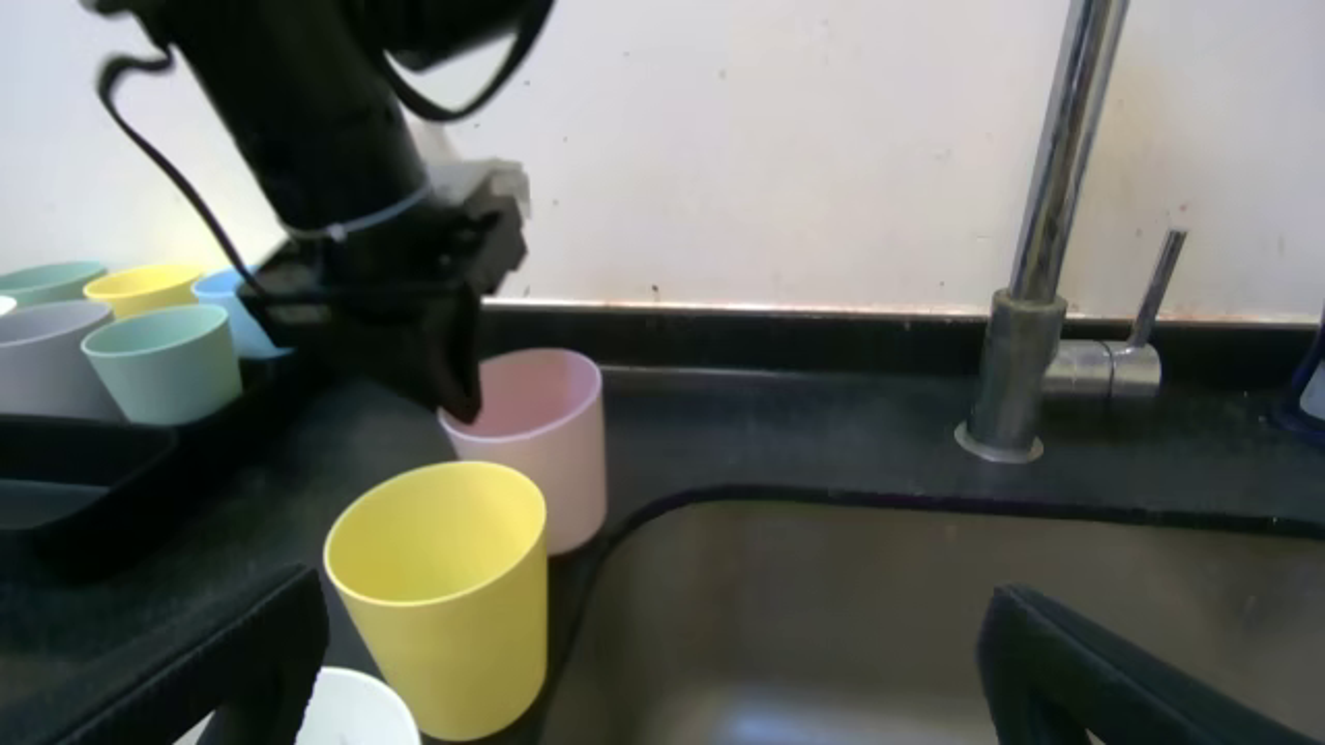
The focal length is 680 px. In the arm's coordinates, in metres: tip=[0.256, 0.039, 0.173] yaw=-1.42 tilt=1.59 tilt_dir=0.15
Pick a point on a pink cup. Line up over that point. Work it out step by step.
Pink cup: at (560, 392)
Spot straight below the gripper: below the image
Gap right in the image ~ -0.061 m
Gap up in the image ~ 0.239 m
Image right, in the arm's axes = (cos(yaw), sin(yaw)) = (cos(-1.42), sin(-1.42)) = (0.150, -0.989)
Image up, in the arm's axes = (-sin(yaw), cos(yaw)) = (0.989, 0.150)
Move = gap right * image right + gap up * image up = -0.061 * (0.150, -0.989) + 0.239 * (0.989, 0.150) = (0.227, 0.096) m
Target = tip + move = (0.256, 0.039) + (0.227, 0.096) = (0.483, 0.135) m
Length of the move = sqrt(0.227**2 + 0.096**2) = 0.246 m
Lined up before the move (within 0.02 m)? 0.246 >= 0.02, so no
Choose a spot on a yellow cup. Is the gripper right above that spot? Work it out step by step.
Yellow cup: at (435, 555)
Spot straight below the gripper: below the image
Gap right in the image ~ -0.098 m
Gap up in the image ~ 0.135 m
Image right, in the arm's axes = (cos(yaw), sin(yaw)) = (cos(-1.42), sin(-1.42)) = (0.150, -0.989)
Image up, in the arm's axes = (-sin(yaw), cos(yaw)) = (0.989, 0.150)
Move = gap right * image right + gap up * image up = -0.098 * (0.150, -0.989) + 0.135 * (0.989, 0.150) = (0.119, 0.117) m
Target = tip + move = (0.256, 0.039) + (0.119, 0.117) = (0.375, 0.156) m
Length of the move = sqrt(0.119**2 + 0.117**2) = 0.167 m
Lined up (within 0.02 m)? 0.167 >= 0.02, so no
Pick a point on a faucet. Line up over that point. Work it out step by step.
Faucet: at (1032, 365)
Spot straight below the gripper: below the image
Gap right in the image ~ 0.201 m
Gap up in the image ~ 0.276 m
Image right, in the arm's axes = (cos(yaw), sin(yaw)) = (cos(-1.42), sin(-1.42)) = (0.150, -0.989)
Image up, in the arm's axes = (-sin(yaw), cos(yaw)) = (0.989, 0.150)
Move = gap right * image right + gap up * image up = 0.201 * (0.150, -0.989) + 0.276 * (0.989, 0.150) = (0.303, -0.157) m
Target = tip + move = (0.256, 0.039) + (0.303, -0.157) = (0.559, -0.118) m
Length of the move = sqrt(0.303**2 + (-0.157)**2) = 0.341 m
Lined up before the move (within 0.02 m)? 0.341 >= 0.02, so no
